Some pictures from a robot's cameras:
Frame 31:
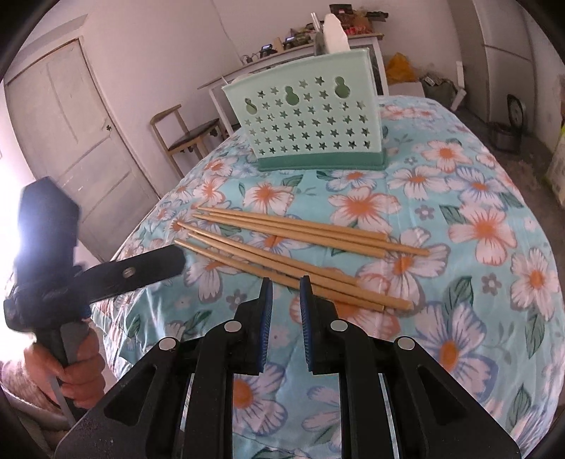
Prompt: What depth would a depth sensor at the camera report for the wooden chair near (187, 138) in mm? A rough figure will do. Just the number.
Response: 1397

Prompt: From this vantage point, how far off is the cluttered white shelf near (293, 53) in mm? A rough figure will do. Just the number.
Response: 861

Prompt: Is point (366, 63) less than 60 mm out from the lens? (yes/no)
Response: No.

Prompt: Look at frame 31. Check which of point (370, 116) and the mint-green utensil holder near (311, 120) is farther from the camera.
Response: mint-green utensil holder near (311, 120)

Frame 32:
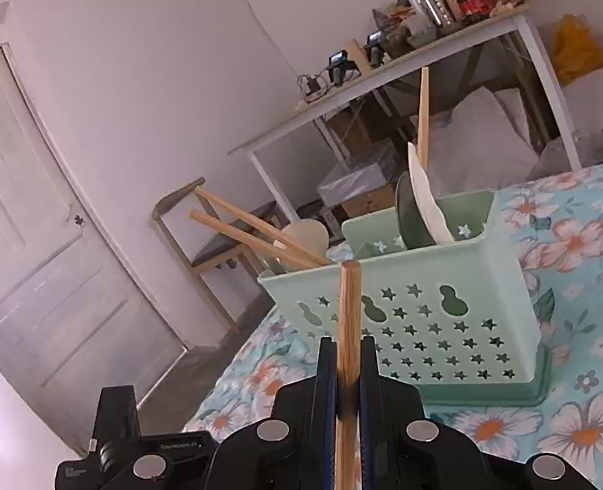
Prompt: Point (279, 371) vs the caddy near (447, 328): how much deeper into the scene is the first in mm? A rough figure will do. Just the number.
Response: 172

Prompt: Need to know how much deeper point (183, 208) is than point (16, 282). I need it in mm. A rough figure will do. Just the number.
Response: 419

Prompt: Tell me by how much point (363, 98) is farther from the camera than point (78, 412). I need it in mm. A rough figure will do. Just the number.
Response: 519

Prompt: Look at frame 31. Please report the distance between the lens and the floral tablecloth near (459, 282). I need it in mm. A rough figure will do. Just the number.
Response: 109

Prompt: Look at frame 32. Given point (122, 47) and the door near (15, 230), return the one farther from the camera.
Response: point (122, 47)

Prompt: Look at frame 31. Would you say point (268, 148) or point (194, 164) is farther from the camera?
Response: point (194, 164)

